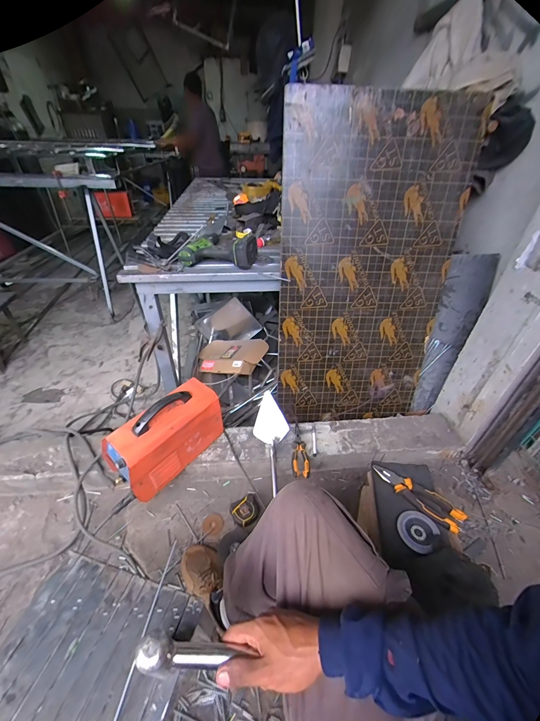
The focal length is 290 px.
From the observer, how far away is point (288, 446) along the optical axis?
1.000 metres

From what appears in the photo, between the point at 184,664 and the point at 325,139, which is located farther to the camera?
the point at 325,139

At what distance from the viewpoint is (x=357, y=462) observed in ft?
3.317

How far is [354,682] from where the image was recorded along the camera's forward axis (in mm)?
315

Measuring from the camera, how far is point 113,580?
0.468 meters

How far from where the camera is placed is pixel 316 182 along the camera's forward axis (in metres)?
0.818

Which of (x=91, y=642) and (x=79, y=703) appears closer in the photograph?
(x=79, y=703)

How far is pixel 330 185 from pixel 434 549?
0.912m

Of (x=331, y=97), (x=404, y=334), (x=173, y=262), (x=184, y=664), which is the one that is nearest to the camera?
(x=184, y=664)

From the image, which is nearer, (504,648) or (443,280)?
(504,648)

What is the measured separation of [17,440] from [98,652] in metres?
0.900

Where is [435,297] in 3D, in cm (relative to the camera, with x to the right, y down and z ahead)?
(56.9, -21.6, 99.7)

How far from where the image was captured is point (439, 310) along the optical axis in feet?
3.405

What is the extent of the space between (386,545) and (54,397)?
1.853 metres

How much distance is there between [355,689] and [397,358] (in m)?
0.938

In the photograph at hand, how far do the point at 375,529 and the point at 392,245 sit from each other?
790mm

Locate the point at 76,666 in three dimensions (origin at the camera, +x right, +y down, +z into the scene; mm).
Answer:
(-260, 410, 389)

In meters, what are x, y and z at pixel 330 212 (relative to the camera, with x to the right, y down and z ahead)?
(0.177, -0.436, 0.853)

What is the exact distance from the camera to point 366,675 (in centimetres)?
31.3

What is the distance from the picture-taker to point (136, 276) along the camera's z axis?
0.890 metres

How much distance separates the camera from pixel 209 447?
3.287 feet

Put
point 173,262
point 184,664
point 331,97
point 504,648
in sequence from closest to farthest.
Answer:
point 504,648
point 184,664
point 331,97
point 173,262

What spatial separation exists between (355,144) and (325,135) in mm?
83
